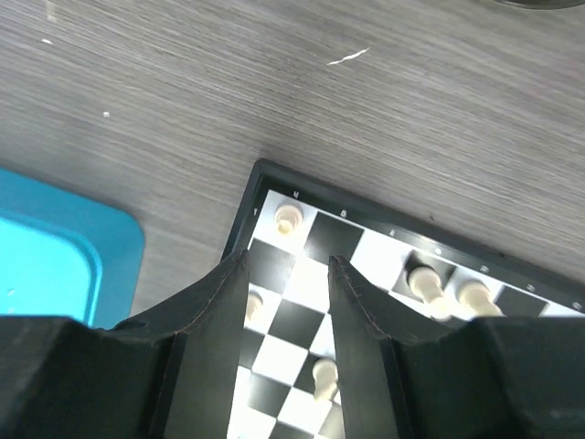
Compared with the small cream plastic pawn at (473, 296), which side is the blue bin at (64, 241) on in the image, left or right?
left
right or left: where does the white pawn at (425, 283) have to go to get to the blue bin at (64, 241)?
left
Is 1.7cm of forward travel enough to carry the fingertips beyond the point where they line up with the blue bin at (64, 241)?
no
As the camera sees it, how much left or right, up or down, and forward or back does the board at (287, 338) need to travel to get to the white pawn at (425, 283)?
right: 8cm, up: 4cm and back: 3cm
